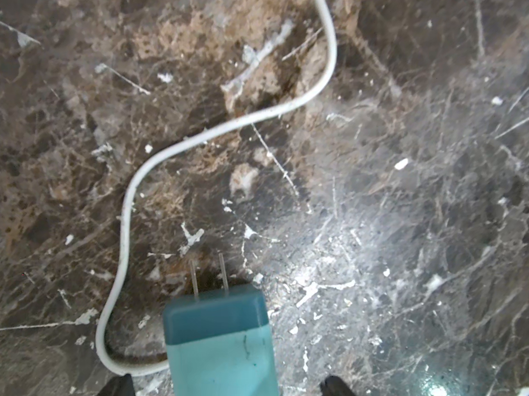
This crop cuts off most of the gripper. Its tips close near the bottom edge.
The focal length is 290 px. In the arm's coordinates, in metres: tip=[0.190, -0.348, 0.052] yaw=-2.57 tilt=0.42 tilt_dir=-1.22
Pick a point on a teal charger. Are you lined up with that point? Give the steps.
Teal charger: at (219, 352)
Going straight down, the gripper lands at: (221, 372)
Offset right in the picture ≈ -0.002 m
Offset up in the picture ≈ 0.007 m
Picture right, in the arm's axes = (cos(yaw), sin(yaw)) = (cos(-2.57), sin(-2.57)) = (-0.841, -0.541)
Picture up, in the arm's axes = (-sin(yaw), cos(yaw)) = (0.541, -0.841)
Move = offset right · picture right + offset up · picture up = -0.002 · (-0.841, -0.541) + 0.007 · (0.541, -0.841) = (0.005, -0.005) m
New position = tip + move = (0.190, -0.348) + (0.005, -0.005) = (0.195, -0.353) m
Distance to move = √(0.005² + (-0.005)²) = 0.007 m
Lined up (within 0.02 m)? 0.007 < 0.02, so yes
